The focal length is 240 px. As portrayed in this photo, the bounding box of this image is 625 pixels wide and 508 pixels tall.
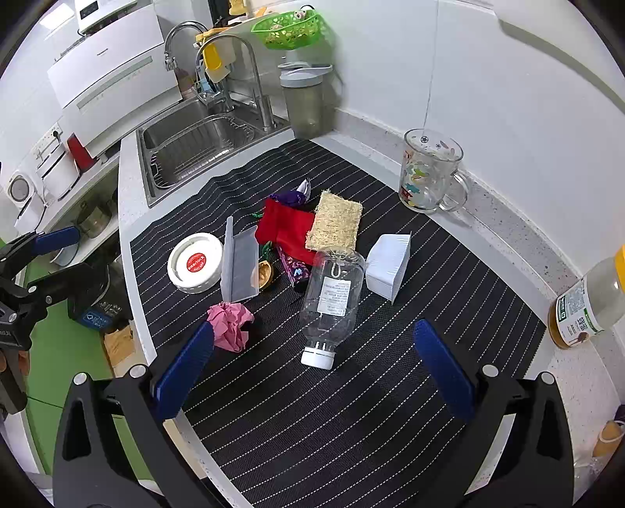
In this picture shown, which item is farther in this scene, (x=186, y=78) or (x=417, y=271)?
(x=186, y=78)

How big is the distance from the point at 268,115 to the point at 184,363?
0.590m

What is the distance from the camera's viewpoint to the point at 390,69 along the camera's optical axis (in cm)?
30.0

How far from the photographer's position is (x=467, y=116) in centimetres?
25.2

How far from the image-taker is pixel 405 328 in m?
0.258

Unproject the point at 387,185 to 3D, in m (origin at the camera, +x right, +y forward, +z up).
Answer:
(0.129, 0.392, 0.117)

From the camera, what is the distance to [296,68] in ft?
1.213

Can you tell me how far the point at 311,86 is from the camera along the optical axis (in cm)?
38.7

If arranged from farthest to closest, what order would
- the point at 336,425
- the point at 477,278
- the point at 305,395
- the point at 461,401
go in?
the point at 477,278, the point at 305,395, the point at 336,425, the point at 461,401

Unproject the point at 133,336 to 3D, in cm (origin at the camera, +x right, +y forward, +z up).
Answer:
(-109.7, 109.7, -50.6)

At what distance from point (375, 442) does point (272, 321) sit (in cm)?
18.7

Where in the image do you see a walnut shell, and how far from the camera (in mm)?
(265, 274), 300 mm

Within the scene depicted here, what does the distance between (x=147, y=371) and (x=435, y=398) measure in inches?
10.66

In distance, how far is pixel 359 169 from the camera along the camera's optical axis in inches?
16.55

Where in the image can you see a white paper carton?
(389,262)

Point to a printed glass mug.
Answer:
(428, 176)

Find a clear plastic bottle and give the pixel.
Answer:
[332, 297]

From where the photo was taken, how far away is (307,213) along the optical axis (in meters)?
0.347

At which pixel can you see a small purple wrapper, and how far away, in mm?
(291, 268), 287 mm

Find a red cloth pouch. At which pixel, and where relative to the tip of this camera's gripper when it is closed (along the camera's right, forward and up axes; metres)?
(287, 229), offset (-0.035, 0.189, 0.068)

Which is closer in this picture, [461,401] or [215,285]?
[461,401]

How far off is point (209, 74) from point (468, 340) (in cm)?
71.2

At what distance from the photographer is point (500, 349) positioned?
0.221 metres
